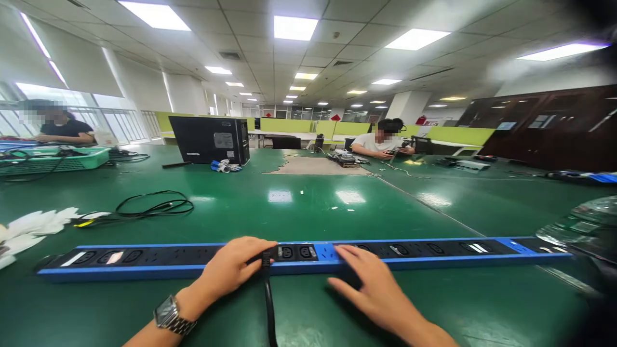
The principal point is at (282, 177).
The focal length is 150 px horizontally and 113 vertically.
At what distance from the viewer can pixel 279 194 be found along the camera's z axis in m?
0.622

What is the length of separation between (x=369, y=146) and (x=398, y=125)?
0.357 meters

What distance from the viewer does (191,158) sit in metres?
1.018

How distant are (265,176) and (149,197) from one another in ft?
1.611

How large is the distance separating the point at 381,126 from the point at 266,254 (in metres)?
1.875

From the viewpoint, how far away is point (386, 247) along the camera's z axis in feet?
1.116

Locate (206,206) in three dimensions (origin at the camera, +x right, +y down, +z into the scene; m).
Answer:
(-0.260, 0.134, 0.518)

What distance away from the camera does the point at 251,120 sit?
372.1 cm

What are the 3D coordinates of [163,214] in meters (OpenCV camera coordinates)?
(-0.368, 0.155, 0.468)

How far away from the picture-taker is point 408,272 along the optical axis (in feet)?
1.014

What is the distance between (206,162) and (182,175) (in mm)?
255

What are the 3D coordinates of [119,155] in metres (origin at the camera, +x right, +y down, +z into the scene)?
(-1.196, -0.205, 1.110)

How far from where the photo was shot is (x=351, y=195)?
654 millimetres

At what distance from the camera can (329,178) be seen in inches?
32.61

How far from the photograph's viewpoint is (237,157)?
3.208ft

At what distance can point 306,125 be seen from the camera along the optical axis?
4.070 meters
